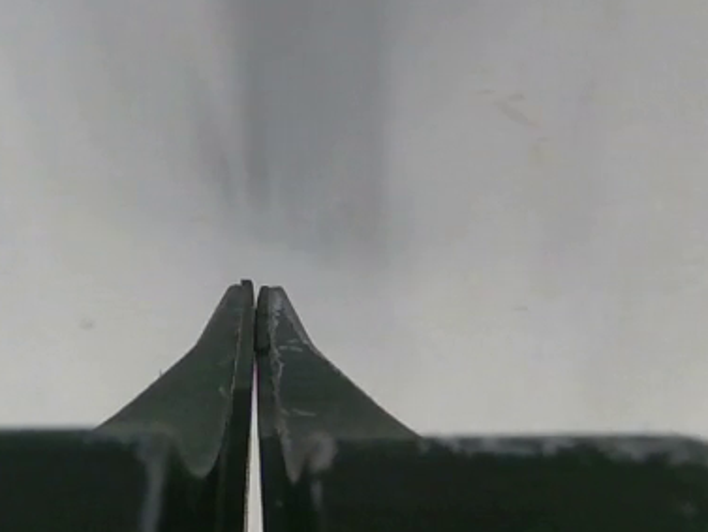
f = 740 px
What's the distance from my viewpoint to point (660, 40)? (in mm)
around 137 millimeters
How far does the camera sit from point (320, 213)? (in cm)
around 16.4 centimeters
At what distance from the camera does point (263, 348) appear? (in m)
around 0.109 meters
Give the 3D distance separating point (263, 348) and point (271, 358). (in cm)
around 0.6 centimeters
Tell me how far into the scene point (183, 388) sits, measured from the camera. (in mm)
around 92 millimeters
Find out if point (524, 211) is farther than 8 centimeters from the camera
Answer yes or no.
yes
